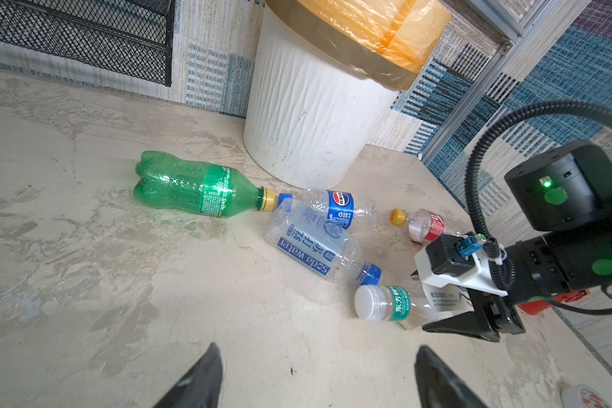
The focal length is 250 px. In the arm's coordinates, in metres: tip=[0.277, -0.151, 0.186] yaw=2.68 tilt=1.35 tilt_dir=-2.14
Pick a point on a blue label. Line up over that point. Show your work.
Blue label: pixel (340, 206)
Going straight down, the gripper lands: below the image
Error right in the image ≈ 0.090 m
Error up in the image ≈ 0.255 m
Image right, in the arm's axes = (cos(yaw), sin(yaw)) = (cos(2.68), sin(2.68)) = (-0.895, 0.445)
Image up, in the arm's axes = (-sin(yaw), cos(yaw)) = (-0.445, -0.895)
Move = error right * image right + error up * image up = 0.090 * (-0.895, 0.445) + 0.255 * (-0.445, -0.895) = (-0.194, -0.188) m
Target = tip + move = (0.277, -0.151) + (-0.194, -0.188) = (0.083, -0.339) m
Length of the move = sqrt((-0.194)^2 + (-0.188)^2) = 0.270 m
Already lined up (within 0.02 m)? 0.270 >= 0.02, so no
